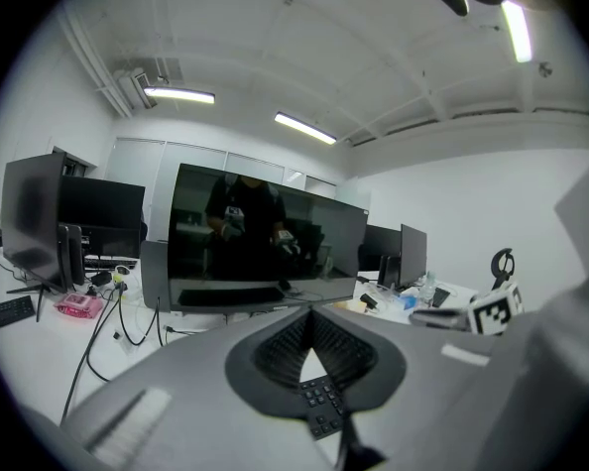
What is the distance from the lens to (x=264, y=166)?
108.75 inches

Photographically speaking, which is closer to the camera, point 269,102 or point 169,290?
point 169,290

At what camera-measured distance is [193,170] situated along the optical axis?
29.8cm

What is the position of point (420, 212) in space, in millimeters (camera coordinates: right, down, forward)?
(1994, -364, 1896)

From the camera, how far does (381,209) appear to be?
2617mm

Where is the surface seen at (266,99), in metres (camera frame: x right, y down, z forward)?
(-0.609, -2.729, 2.371)

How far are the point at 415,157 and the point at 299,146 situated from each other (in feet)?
7.67

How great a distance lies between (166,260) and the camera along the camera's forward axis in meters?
0.38

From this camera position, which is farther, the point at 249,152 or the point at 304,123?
the point at 249,152

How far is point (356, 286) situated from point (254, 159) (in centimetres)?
279.3

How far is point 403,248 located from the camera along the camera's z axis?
71.9 centimetres

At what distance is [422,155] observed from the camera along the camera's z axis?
1861 mm

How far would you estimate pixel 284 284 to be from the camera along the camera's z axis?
422 mm

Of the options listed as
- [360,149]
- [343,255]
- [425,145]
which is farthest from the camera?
[360,149]

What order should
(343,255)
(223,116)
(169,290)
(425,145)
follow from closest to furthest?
1. (169,290)
2. (343,255)
3. (425,145)
4. (223,116)

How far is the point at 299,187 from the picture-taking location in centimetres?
310.5

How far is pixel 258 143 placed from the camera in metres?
2.65

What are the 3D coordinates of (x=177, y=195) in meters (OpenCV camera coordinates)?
(-0.268, -0.090, 0.292)

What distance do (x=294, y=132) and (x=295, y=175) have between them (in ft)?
3.26

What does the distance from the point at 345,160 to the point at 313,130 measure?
1661mm

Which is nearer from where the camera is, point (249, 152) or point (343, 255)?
point (343, 255)

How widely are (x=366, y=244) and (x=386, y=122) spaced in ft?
9.98

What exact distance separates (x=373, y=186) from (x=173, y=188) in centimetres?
386.9
